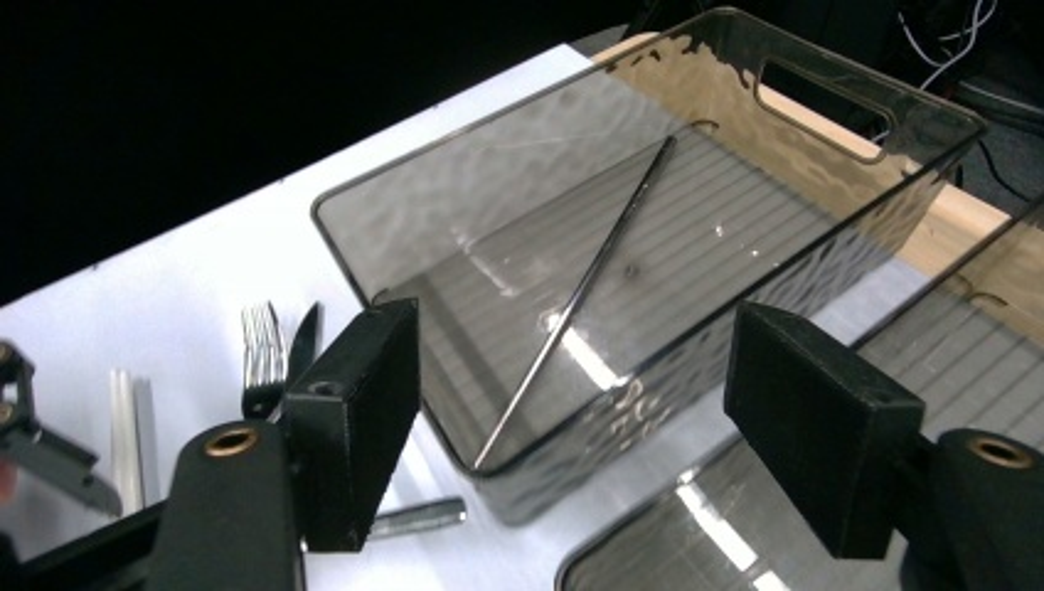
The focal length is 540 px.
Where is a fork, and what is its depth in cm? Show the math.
Location: (262, 338)
Opposite edges: (244, 360), (284, 360)
Span in the image = 284 - 244 = 40 px
True span ~ 2.2 cm
Distance = focal length * true span / span in the image = 540 * 2.2 / 40 = 29.7 cm
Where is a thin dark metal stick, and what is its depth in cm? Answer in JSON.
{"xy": [653, 168], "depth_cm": 33.4}
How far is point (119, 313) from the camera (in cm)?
31.5
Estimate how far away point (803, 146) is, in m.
0.307
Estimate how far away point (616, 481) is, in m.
0.231
